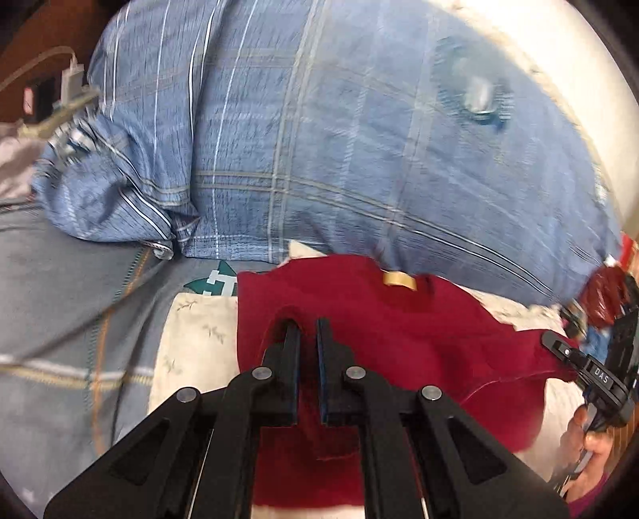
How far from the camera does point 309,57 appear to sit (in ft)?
0.685

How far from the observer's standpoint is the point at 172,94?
198 mm

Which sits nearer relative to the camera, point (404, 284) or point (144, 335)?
point (144, 335)

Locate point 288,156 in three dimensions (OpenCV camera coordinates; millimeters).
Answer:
(-21, -115, 254)

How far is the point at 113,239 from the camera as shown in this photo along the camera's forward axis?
0.623 feet

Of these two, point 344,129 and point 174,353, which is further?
point 344,129

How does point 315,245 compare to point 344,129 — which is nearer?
point 344,129

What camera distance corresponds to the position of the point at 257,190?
267 mm

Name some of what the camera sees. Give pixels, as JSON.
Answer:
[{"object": "red garment", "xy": [419, 343]}]

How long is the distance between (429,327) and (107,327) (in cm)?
31.8

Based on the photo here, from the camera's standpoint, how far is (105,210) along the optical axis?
182 millimetres

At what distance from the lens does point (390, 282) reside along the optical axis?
1.026 ft

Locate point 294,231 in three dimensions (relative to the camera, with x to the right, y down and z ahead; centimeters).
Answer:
(-1.6, -3.6, 29.7)

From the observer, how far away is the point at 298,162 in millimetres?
257

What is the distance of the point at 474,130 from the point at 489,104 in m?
0.059

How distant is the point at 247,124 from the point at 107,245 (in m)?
0.199

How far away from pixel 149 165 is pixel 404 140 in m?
0.294

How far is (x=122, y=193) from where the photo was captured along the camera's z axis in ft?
0.671
